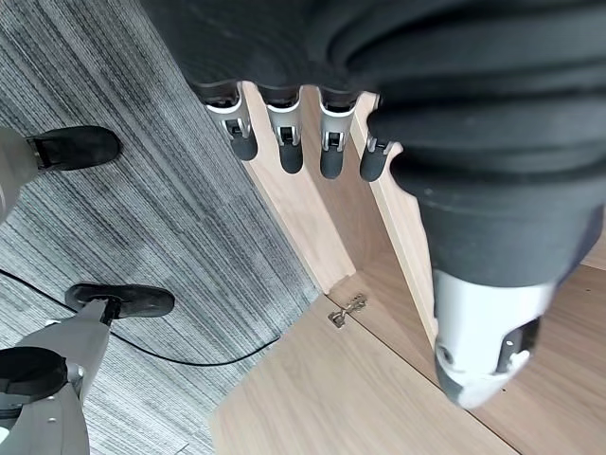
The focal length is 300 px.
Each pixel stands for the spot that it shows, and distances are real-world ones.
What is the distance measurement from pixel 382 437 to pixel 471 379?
0.493 m

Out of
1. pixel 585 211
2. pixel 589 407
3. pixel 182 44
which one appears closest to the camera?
pixel 585 211

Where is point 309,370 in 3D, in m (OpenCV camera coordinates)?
(0.003, 0.277, 0.642)

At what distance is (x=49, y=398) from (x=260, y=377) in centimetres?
47.1

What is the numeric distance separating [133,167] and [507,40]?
25.42 inches

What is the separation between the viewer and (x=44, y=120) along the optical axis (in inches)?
19.42

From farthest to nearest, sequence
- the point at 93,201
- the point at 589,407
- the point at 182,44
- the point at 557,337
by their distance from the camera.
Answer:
the point at 93,201
the point at 557,337
the point at 589,407
the point at 182,44

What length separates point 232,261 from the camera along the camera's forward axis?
704mm

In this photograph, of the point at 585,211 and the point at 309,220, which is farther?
the point at 309,220

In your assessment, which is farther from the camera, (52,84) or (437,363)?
(52,84)

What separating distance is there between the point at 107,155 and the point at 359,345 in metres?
0.598

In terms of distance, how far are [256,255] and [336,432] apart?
40.5 centimetres

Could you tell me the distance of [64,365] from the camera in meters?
0.327

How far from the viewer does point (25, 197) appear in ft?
1.668

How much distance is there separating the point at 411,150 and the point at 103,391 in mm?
831

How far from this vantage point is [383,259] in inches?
29.84

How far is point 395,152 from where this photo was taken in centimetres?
25.3

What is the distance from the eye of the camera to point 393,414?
49.0 cm

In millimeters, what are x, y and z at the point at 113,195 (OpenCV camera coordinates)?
(-365, -86, 564)

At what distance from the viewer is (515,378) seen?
0.449 meters

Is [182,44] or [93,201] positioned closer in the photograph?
[182,44]

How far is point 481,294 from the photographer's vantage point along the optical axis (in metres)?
0.062

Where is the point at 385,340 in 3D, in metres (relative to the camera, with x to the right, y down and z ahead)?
(0.155, 0.196, 0.590)
